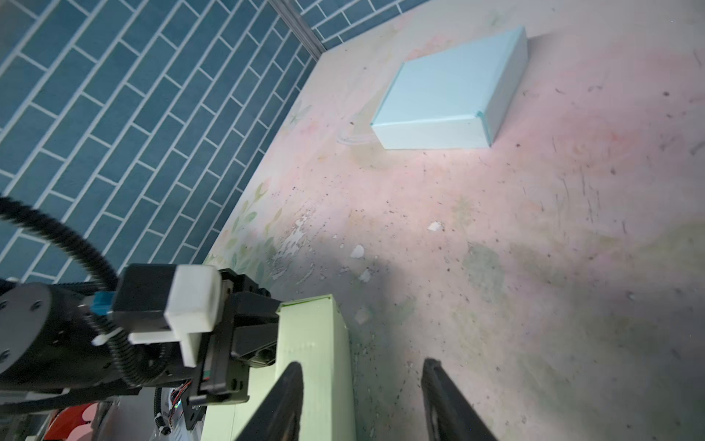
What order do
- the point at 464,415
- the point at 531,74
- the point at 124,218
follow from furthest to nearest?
the point at 124,218 > the point at 531,74 > the point at 464,415

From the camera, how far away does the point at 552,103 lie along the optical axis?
238mm

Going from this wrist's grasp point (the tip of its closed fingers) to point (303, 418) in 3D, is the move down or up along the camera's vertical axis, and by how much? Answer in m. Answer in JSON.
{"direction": "down", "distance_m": 0.057}

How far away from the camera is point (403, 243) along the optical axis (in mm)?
277

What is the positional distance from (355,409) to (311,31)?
2.885ft

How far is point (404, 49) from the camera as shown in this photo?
17.75 inches

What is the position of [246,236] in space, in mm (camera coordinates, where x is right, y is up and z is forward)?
(-243, -13, 539)

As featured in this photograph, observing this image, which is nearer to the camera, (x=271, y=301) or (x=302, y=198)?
(x=271, y=301)

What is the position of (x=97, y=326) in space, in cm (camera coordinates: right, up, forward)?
(-17.2, -5.8, 16.3)

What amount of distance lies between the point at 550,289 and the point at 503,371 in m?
0.07

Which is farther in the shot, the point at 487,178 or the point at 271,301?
the point at 487,178

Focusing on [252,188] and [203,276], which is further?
[252,188]

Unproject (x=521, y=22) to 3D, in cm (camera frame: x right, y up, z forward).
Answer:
(19.9, 23.9, 30.4)

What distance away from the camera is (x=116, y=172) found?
1.799 feet

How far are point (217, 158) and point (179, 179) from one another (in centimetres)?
10.4

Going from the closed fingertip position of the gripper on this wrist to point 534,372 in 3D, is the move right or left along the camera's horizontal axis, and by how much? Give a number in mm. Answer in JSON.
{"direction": "right", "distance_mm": 120}

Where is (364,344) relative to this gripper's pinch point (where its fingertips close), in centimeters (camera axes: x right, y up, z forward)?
(0.7, -5.9, 16.2)

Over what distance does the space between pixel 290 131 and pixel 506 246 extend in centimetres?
57.6

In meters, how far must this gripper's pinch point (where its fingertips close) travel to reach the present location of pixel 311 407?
0.09

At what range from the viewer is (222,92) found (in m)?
0.65

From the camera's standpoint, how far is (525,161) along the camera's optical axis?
23.0cm

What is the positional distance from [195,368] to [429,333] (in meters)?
0.20

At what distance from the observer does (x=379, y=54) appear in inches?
19.74

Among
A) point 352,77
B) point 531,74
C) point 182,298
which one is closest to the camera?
point 182,298

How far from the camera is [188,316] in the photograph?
13.9cm

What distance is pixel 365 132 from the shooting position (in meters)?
0.42

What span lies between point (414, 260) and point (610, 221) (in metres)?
0.15
